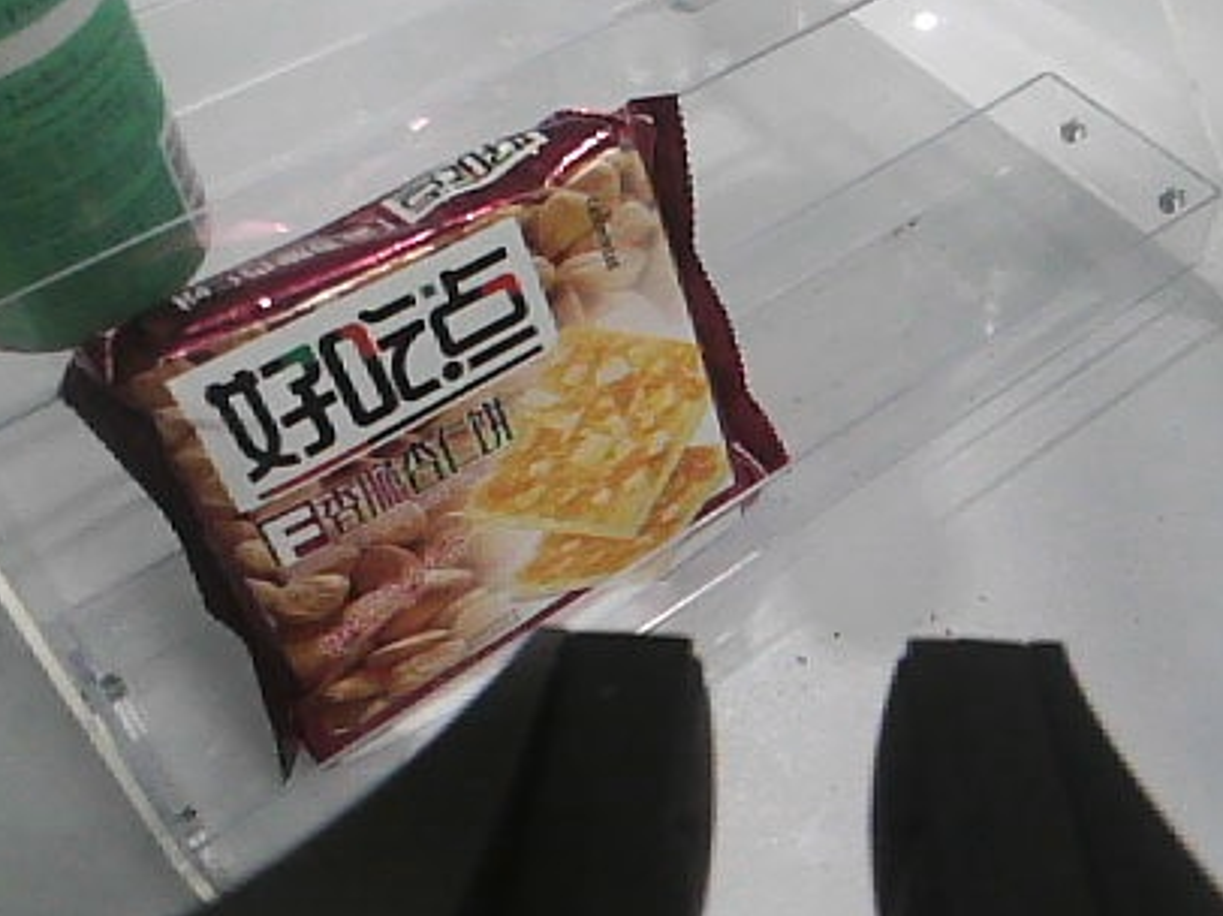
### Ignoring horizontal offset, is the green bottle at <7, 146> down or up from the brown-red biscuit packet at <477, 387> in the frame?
Up.

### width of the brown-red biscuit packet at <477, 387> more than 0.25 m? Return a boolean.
False

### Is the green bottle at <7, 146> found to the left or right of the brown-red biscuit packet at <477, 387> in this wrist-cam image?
Left.

